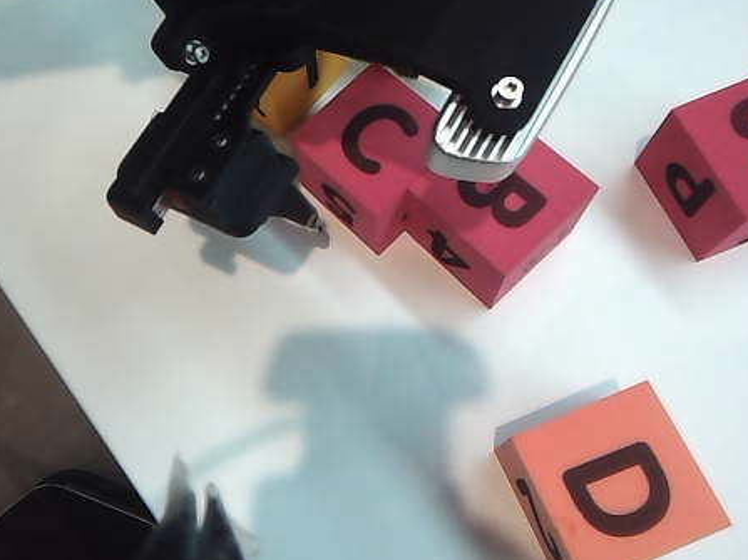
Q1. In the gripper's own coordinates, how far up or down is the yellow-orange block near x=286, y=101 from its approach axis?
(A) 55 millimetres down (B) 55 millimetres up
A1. A

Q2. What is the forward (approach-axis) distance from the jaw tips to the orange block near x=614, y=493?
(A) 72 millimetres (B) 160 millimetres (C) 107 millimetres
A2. C

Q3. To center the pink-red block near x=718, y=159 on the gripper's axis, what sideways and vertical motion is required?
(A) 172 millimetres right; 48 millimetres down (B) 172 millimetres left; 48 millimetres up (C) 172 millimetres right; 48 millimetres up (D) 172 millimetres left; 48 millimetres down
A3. A

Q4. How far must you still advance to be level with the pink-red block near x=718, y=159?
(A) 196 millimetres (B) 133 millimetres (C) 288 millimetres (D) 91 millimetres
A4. A

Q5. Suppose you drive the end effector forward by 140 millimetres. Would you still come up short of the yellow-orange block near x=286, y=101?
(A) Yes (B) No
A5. A

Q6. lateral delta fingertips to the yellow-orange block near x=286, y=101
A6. 12 millimetres right.

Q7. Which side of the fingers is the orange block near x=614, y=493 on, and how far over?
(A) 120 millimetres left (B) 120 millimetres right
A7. B

